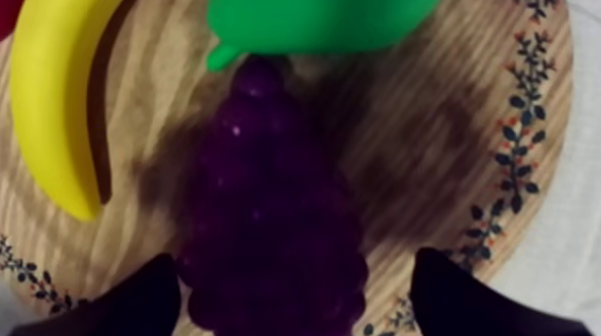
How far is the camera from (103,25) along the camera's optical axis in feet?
0.398

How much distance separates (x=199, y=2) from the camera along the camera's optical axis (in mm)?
135

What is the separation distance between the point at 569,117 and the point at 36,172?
8.67 inches

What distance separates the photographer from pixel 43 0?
0.100 metres

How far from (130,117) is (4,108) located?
0.224ft

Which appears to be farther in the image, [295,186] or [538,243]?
[538,243]

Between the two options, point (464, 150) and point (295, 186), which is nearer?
point (295, 186)

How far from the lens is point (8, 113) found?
0.145 metres

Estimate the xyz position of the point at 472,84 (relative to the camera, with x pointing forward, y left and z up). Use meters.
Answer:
(0.140, -0.065, 0.032)

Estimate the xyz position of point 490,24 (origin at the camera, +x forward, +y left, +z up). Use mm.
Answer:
(131, -71, 55)

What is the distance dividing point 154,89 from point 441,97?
0.110m

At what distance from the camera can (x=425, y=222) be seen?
0.518 ft

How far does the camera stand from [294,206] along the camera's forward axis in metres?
0.117

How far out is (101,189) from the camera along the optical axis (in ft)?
0.515

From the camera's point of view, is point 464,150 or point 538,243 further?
point 538,243

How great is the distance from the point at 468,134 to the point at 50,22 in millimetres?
155

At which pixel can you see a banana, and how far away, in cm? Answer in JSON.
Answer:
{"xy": [52, 101], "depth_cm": 11.4}

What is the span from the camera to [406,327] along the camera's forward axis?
17.0cm

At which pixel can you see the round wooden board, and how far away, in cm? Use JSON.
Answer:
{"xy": [429, 132], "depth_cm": 14.8}

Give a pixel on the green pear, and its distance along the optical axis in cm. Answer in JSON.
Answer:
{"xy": [325, 10], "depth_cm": 9.5}
